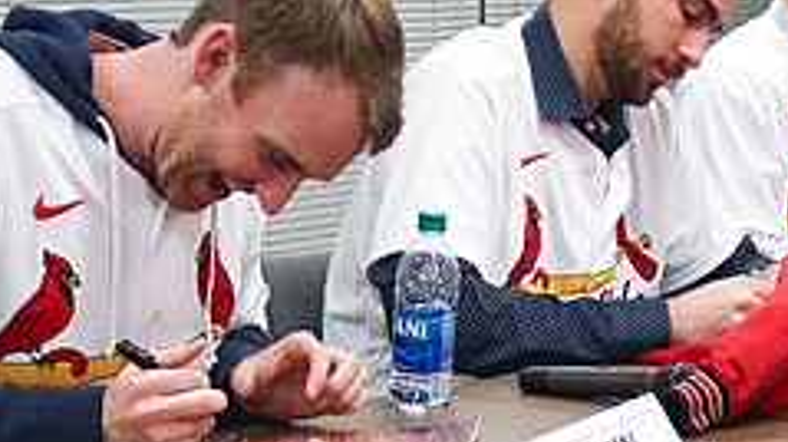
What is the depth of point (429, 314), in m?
2.38
